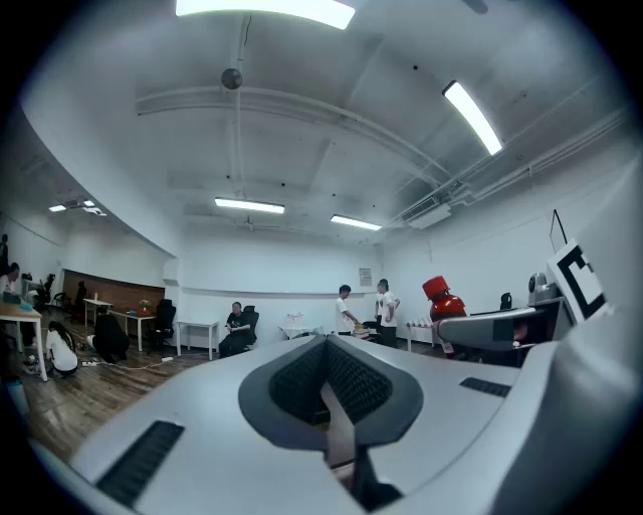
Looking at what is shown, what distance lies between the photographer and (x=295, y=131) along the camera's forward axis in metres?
1.932

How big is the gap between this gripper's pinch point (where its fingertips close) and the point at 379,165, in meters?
3.277

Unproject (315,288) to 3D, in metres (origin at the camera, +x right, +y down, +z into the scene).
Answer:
(-0.241, 0.856, 4.343)

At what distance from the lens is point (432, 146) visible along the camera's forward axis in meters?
2.015

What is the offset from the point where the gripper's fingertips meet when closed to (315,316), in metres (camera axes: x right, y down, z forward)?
(-0.247, 1.601, 4.078)

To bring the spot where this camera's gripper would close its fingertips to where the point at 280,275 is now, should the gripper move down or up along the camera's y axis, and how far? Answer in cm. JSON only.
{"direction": "down", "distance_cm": 39.9}

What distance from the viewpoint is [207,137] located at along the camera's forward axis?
1713 mm

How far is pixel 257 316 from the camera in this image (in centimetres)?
335.6

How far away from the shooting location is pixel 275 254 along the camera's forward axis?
13.611 feet

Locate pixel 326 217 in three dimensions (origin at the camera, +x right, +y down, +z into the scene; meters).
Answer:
(0.049, -1.160, 4.204)

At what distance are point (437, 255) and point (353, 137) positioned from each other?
3.466 m

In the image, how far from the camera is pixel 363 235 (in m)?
4.943

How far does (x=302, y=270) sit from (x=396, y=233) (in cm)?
330.0

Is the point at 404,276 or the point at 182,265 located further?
the point at 404,276

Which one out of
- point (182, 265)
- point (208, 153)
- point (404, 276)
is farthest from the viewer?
point (404, 276)

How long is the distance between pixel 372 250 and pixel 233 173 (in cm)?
478.7

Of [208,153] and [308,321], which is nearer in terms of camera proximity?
[208,153]

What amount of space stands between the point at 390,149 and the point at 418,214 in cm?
166.5

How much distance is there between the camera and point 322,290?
4.396 m

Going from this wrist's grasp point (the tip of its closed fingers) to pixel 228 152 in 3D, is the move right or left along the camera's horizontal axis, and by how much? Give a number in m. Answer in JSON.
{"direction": "left", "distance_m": 1.692}

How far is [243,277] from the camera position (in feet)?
12.186

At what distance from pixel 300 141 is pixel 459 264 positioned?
13.933 feet

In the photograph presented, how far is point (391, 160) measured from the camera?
7.620ft

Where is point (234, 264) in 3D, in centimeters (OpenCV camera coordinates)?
(-238.5, 14.2, 369.5)

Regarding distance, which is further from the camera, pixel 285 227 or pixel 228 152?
pixel 285 227

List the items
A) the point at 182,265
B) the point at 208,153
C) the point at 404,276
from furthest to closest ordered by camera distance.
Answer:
the point at 404,276 → the point at 182,265 → the point at 208,153

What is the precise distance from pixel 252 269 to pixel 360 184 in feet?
11.143
